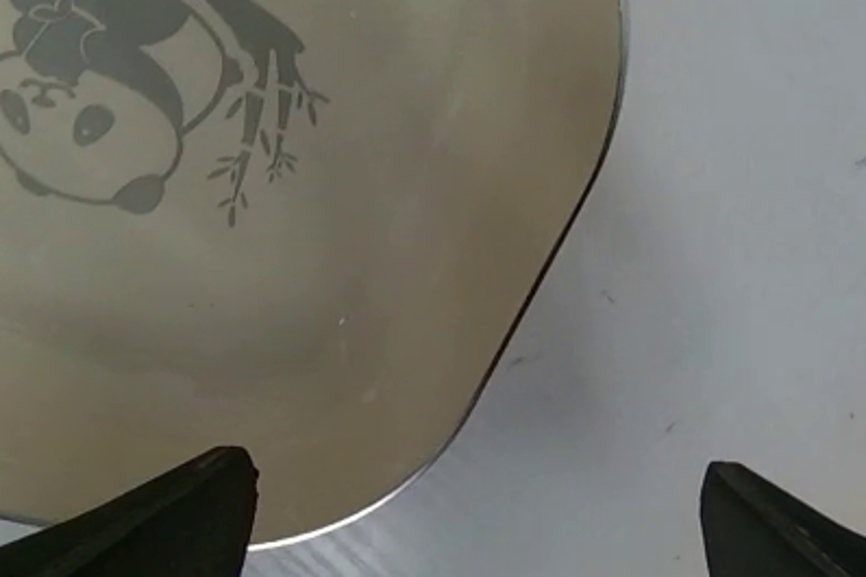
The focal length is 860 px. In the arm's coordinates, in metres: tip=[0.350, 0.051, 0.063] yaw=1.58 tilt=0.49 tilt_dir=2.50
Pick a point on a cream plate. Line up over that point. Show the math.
Cream plate: at (209, 144)
Spot straight below the gripper: (430, 383)
Offset right in the picture ≈ -0.036 m
Offset up in the picture ≈ 0.047 m
Picture right, in the arm's axes = (cos(yaw), sin(yaw)) = (cos(1.58), sin(1.58)) = (-0.009, 1.000)
Picture up, in the arm's axes = (-sin(yaw), cos(yaw)) = (-1.000, -0.009)
Move = offset right * picture right + offset up * picture up = -0.036 * (-0.009, 1.000) + 0.047 * (-1.000, -0.009) = (-0.047, -0.036) m
Target = tip + move = (0.350, 0.051) + (-0.047, -0.036) = (0.303, 0.015) m
Distance to move = sqrt((-0.047)^2 + (-0.036)^2) = 0.059 m
Lined up already (within 0.02 m)? 0.059 >= 0.02, so no
